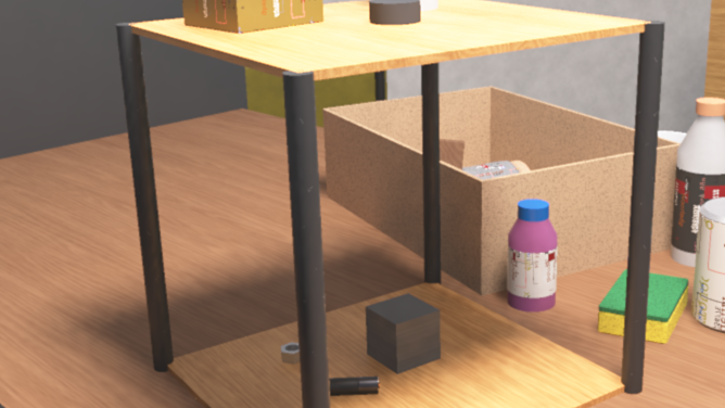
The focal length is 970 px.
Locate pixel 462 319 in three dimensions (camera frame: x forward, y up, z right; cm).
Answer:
(90.5, -10.8, 9.4)

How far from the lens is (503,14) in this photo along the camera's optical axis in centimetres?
75.0

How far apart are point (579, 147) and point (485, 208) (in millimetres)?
306

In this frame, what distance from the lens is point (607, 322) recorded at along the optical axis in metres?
0.872

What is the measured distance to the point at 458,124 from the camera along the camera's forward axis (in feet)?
4.433

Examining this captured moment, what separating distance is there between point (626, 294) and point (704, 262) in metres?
0.152

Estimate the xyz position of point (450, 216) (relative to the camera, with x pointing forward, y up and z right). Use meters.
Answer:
(0.998, -0.013, 0.091)

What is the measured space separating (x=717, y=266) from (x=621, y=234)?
0.608 ft

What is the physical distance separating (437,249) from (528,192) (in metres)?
0.107

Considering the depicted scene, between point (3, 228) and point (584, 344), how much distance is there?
742 mm

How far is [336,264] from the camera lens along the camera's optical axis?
41.92 inches

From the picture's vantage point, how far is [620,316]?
2.838ft

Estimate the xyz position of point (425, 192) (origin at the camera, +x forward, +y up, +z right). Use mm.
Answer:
(960, 11, 63)

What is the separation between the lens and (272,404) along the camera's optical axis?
77.1 cm

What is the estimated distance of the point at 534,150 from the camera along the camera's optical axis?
50.65 inches

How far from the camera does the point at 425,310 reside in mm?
818

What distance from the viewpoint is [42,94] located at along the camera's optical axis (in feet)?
5.115
